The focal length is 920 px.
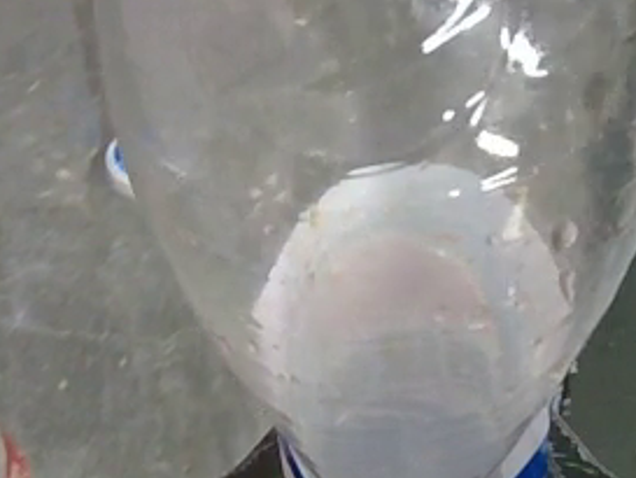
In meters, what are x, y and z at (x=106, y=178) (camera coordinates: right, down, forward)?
(-0.098, -0.028, 0.447)

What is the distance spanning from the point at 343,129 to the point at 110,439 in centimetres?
34.5

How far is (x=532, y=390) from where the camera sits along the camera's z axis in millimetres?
77

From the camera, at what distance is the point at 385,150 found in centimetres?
7.5

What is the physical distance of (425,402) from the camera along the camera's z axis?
74 mm

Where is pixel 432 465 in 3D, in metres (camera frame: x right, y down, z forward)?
(0.010, 0.019, 0.076)

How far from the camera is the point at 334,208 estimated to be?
2.97 inches

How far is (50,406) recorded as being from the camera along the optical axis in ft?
1.308

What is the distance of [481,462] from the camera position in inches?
3.02

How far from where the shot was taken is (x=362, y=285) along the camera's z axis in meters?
0.074

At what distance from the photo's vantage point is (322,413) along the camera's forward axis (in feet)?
0.246

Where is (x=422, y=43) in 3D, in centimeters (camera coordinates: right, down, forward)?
(0.9, -1.6, 7.5)

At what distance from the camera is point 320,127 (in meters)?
0.076

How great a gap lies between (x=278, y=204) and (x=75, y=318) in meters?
0.357

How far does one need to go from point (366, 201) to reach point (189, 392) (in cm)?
34.4
